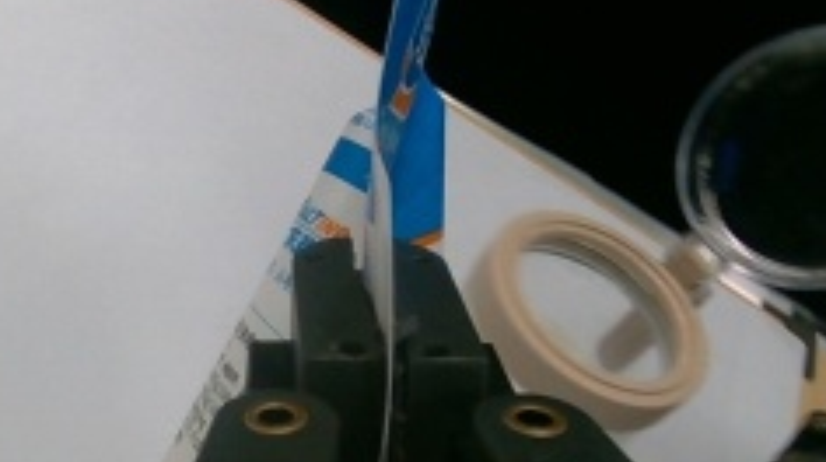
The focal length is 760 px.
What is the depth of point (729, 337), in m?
0.410
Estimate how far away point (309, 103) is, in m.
0.415
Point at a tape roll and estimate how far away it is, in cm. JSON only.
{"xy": [624, 400], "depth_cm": 22.2}
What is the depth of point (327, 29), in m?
0.466
